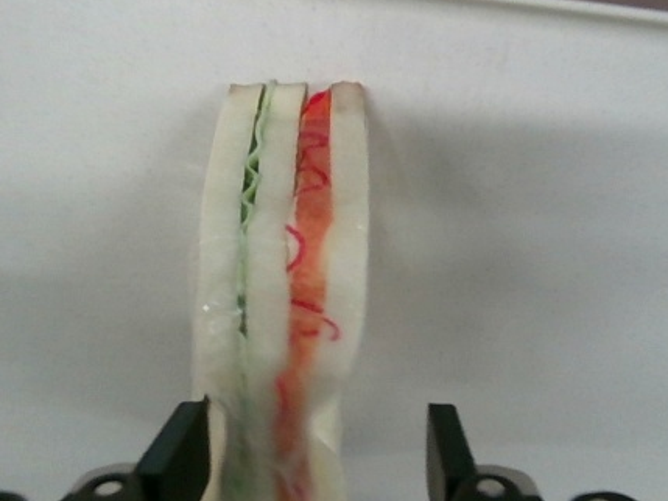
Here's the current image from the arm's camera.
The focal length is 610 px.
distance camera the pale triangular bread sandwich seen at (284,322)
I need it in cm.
14.6
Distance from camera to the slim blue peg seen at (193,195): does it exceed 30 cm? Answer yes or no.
Not in view.
